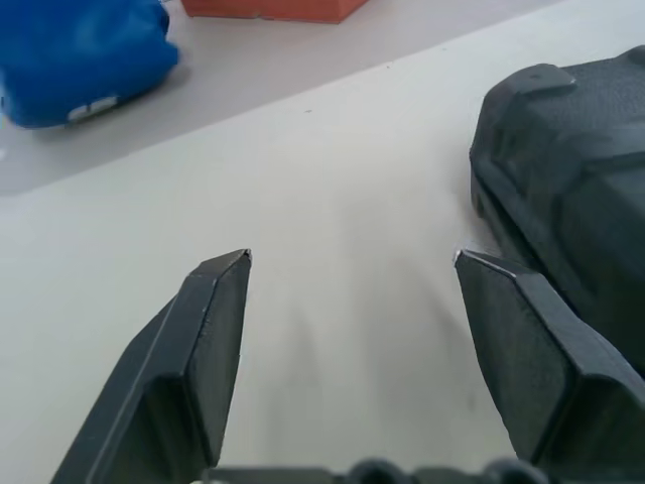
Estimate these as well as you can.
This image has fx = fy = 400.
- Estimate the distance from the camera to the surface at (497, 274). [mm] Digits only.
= 82
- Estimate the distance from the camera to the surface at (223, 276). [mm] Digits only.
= 78
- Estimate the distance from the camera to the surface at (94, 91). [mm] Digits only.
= 315
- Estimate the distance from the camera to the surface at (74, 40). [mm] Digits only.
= 305
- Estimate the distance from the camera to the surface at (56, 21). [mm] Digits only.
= 298
